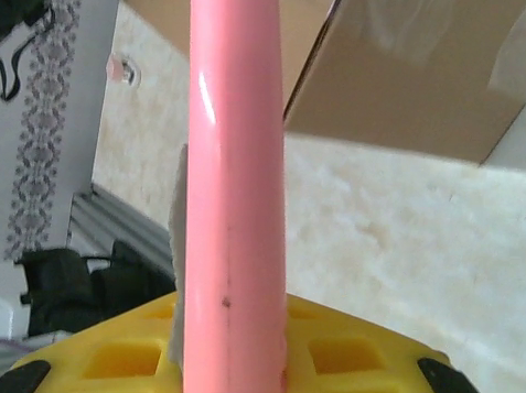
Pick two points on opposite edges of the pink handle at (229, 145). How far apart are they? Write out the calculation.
True size ≈ 1.2 cm
Edges: (189, 145), (282, 145)
Size in the image = 282 - 189 = 93 px
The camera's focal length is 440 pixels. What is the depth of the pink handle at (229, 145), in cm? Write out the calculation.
Distance from the camera = focal length * true size / size in the image = 440 * 1.2 / 93 = 5.7 cm
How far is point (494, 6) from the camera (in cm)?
16.2
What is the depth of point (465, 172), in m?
0.253
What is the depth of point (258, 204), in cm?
5.2
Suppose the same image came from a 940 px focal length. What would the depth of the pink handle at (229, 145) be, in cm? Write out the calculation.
Distance from the camera = focal length * true size / size in the image = 940 * 1.2 / 93 = 12.1 cm
